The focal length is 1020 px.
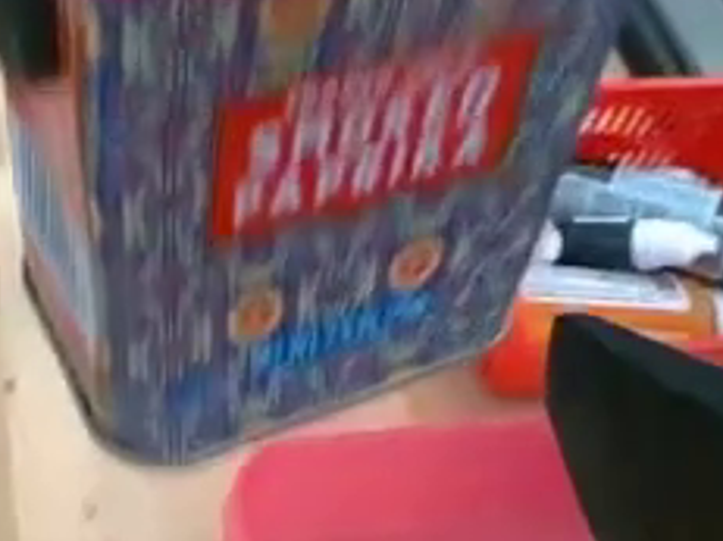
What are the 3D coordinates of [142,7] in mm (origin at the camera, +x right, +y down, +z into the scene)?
(-19, -23, 85)

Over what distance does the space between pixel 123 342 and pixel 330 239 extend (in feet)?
0.090

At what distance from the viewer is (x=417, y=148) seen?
0.384 ft

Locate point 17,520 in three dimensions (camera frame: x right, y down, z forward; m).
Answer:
(-0.108, 0.079, 0.309)

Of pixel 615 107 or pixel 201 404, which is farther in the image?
pixel 615 107

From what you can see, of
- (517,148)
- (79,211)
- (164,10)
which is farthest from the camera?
(517,148)

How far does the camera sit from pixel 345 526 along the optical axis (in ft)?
1.119

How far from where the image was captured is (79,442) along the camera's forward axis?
32.8 centimetres

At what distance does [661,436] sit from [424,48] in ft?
0.139

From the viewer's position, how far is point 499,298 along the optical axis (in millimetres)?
151

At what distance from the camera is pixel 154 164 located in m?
0.099

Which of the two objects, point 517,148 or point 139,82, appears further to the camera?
point 517,148

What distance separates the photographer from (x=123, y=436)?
0.438 feet

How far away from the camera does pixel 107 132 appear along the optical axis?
94 millimetres

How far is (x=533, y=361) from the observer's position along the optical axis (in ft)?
1.188

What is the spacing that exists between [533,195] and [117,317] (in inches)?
2.21

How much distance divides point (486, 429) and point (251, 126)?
0.235 m

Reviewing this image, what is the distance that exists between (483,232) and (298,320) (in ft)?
0.087

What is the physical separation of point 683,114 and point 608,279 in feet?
0.293

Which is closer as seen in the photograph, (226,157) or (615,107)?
(226,157)

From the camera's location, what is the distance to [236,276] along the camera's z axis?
0.118 m

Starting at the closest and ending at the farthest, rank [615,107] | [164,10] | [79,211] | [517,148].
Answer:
1. [164,10]
2. [79,211]
3. [517,148]
4. [615,107]

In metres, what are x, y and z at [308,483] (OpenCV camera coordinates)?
(-0.018, 0.065, 0.319)
